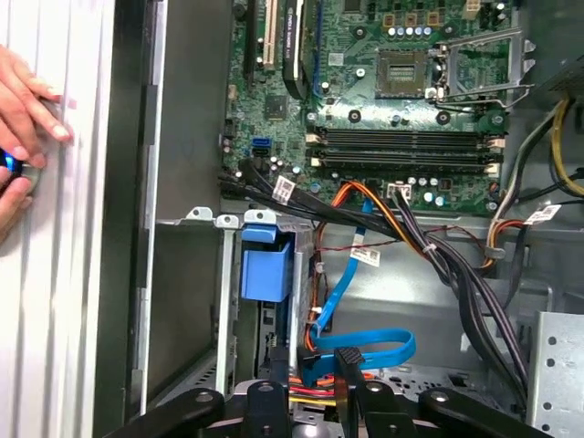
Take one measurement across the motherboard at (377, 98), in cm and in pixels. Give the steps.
Real size ≈ 24.6 cm
Edges: (228, 86), (506, 110)
Size in the image = sqrt((506 - 228)^2 + (110 - 86)^2) = 279 px
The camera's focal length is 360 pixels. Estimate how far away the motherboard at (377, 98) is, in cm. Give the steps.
Distance from the camera = focal length * real size / size in the image = 360 * 24.6 / 279 = 31.7 cm
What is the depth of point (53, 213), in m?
0.402
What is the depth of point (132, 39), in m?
0.188
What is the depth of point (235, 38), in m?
0.344
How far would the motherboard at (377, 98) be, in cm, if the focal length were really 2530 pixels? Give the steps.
Distance from the camera = focal length * real size / size in the image = 2530 * 24.6 / 279 = 223.1 cm
